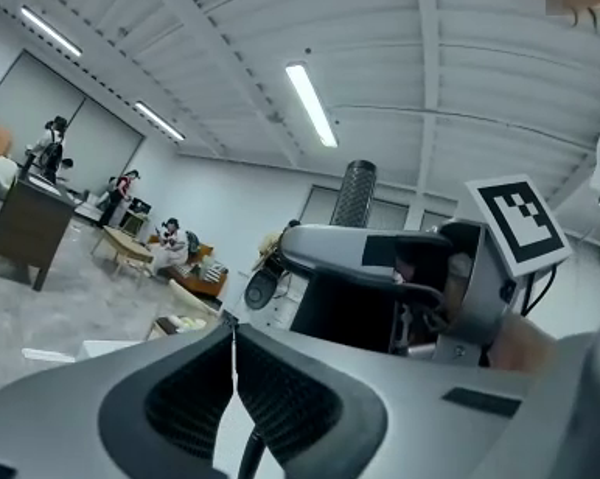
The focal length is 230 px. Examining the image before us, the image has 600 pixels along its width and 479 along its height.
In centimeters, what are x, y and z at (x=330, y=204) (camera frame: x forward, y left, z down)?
(387.0, -50.0, -56.0)

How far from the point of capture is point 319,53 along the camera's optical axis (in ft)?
6.030

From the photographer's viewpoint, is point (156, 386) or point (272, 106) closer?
point (156, 386)

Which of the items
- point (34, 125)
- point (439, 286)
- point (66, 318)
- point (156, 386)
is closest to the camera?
point (156, 386)

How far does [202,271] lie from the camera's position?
3353 mm

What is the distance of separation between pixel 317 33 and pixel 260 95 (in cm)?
117.1

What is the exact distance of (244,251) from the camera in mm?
4015

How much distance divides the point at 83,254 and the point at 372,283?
11.586 ft

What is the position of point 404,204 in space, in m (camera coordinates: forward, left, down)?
(3.435, -1.538, -0.477)

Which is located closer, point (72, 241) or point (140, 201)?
point (72, 241)

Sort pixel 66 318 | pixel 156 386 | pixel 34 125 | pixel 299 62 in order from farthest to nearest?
pixel 34 125
pixel 299 62
pixel 66 318
pixel 156 386

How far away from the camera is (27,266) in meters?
1.152

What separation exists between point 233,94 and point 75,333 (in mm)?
3275

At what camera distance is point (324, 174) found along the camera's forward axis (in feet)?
13.122

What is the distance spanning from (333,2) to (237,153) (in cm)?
361.4

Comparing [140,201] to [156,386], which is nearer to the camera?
[156,386]

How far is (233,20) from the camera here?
159.8cm

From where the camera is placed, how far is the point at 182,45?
199.6cm

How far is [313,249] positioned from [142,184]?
5170 mm

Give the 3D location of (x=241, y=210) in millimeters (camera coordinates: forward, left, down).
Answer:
(4260, 1072, -532)

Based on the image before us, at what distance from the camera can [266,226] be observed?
4034 mm

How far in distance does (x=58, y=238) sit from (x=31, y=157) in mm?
700

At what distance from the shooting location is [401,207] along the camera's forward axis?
3475 millimetres
